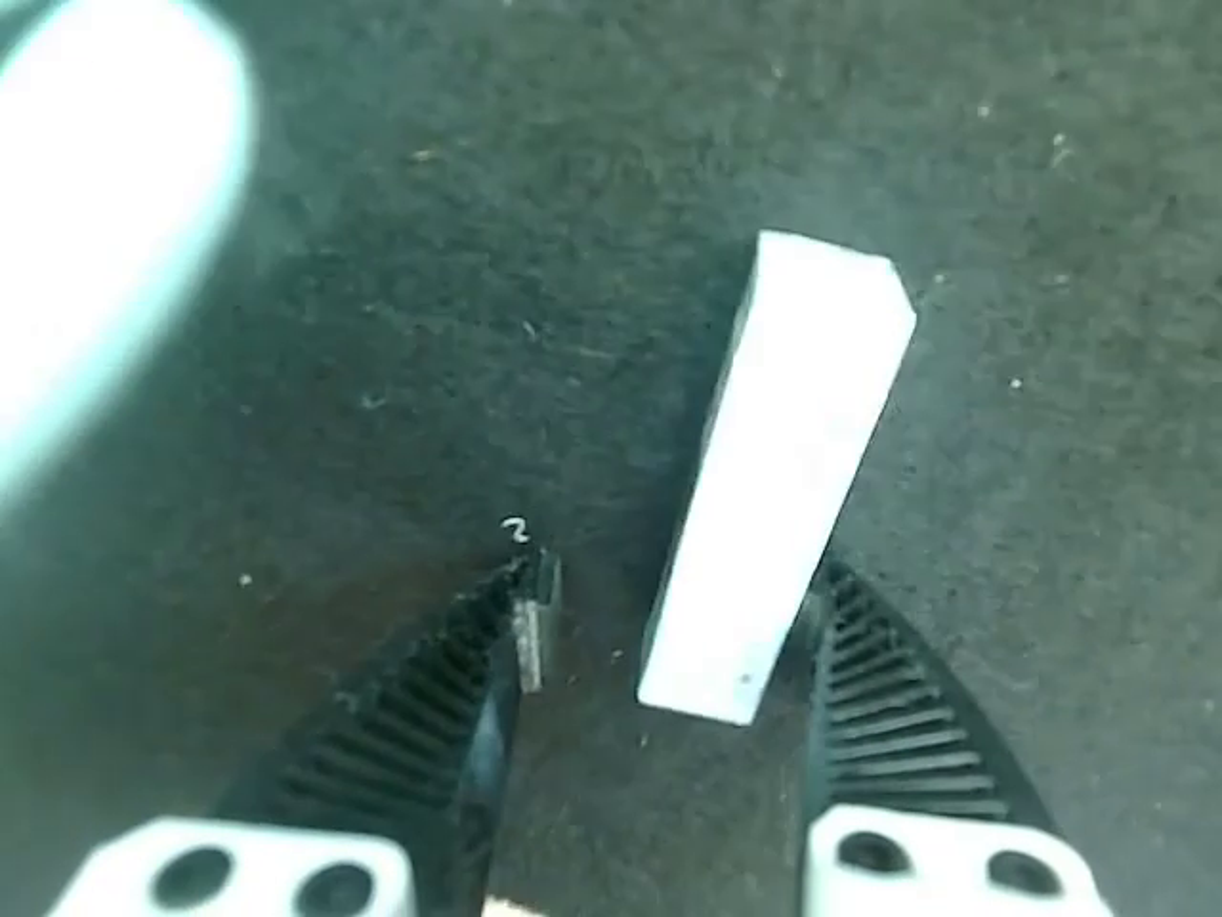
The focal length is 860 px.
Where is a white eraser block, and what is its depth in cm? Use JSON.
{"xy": [825, 323], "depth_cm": 10.2}
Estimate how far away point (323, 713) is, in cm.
9.6
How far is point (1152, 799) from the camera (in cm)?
15.8
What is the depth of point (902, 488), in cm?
12.9
